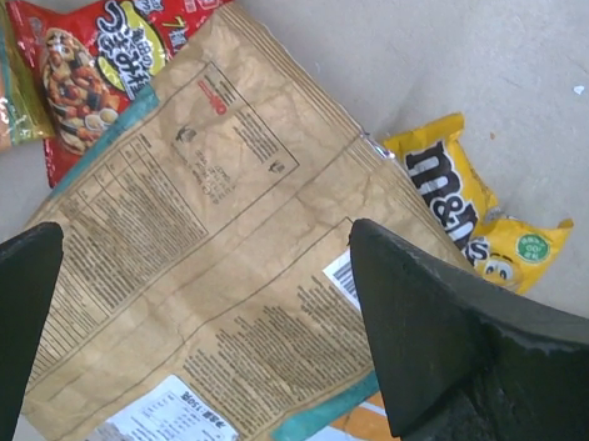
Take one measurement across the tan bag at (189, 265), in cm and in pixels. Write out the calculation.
True span ~ 18.8 cm
Endpoints: (82, 164), (329, 397)
Span in the image = sqrt((329 - 82)**2 + (397 - 164)**2) = 340 px
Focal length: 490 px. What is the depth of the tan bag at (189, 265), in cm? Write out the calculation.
Distance from the camera = focal length * true span / span in the image = 490 * 18.8 / 340 = 27.1 cm
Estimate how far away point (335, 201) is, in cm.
24.3
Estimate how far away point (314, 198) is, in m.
0.24
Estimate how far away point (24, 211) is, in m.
0.32
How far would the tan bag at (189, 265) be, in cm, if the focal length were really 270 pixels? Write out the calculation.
Distance from the camera = focal length * true span / span in the image = 270 * 18.8 / 340 = 14.9 cm
